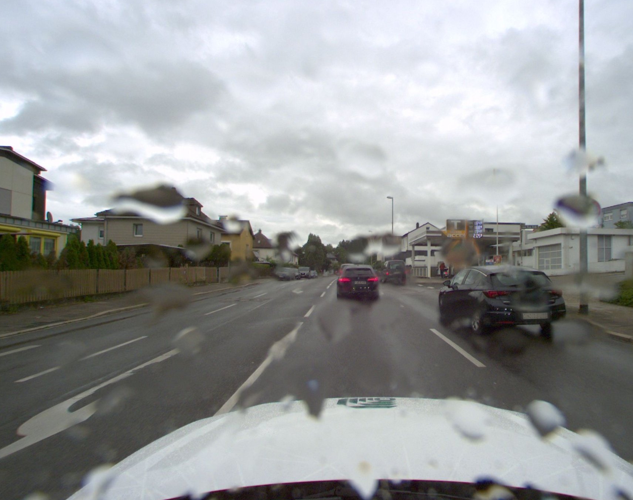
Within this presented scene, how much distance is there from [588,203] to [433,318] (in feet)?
16.0

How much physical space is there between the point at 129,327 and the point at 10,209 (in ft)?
62.9

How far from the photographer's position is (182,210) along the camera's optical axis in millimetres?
38450

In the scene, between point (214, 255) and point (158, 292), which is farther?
point (214, 255)

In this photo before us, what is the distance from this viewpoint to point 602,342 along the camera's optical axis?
588cm

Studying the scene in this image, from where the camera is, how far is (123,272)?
57.2 ft

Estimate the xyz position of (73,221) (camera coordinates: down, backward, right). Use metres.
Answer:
(-3.00, -42.52, -25.76)

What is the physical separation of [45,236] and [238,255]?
3570cm

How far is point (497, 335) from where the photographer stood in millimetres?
6318

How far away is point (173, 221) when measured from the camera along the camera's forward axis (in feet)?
125

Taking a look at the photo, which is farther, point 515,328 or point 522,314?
point 515,328

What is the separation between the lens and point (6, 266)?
12772mm

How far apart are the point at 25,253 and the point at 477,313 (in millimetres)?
14392

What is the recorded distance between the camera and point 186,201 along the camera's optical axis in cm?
4265

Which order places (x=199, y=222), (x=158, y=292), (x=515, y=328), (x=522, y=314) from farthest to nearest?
(x=199, y=222), (x=158, y=292), (x=515, y=328), (x=522, y=314)

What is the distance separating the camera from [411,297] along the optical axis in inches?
620

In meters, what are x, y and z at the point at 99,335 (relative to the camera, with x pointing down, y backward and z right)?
(1.94, -8.80, -4.84)

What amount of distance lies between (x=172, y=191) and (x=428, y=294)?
36.6 meters

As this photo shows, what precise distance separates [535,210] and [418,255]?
5004 cm

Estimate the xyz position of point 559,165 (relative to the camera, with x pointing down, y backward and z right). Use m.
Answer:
(-2.14, -8.55, 6.25)

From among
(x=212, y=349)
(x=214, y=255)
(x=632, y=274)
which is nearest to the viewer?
(x=212, y=349)

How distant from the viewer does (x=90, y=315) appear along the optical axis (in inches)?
470
